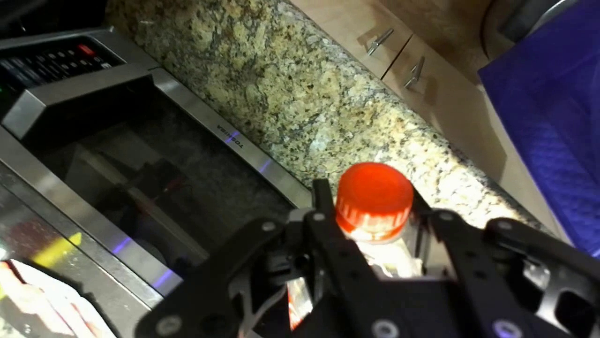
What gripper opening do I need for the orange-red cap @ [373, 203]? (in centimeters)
3.0 cm
